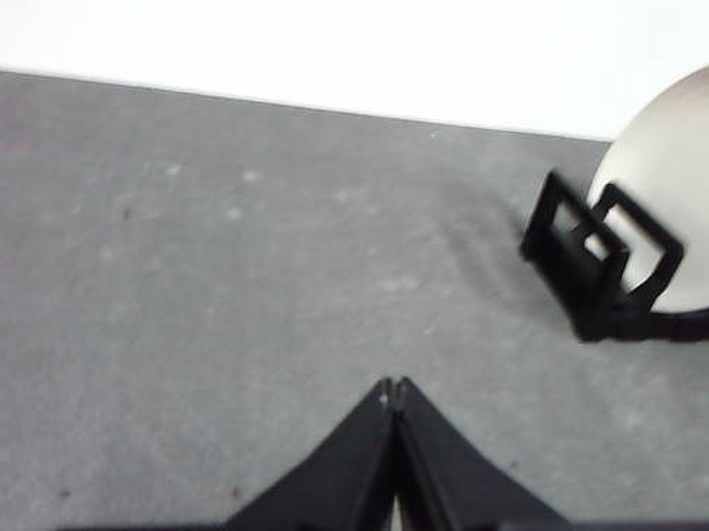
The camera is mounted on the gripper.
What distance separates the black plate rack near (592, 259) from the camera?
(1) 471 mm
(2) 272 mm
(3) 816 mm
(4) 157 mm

1

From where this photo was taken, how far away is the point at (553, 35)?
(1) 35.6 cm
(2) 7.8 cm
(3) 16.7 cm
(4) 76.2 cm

4

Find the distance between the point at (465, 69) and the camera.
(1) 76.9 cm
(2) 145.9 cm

1

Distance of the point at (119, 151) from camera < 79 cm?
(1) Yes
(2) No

1

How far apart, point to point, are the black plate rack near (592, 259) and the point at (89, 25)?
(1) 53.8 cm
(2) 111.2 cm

1

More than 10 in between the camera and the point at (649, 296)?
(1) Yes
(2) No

1

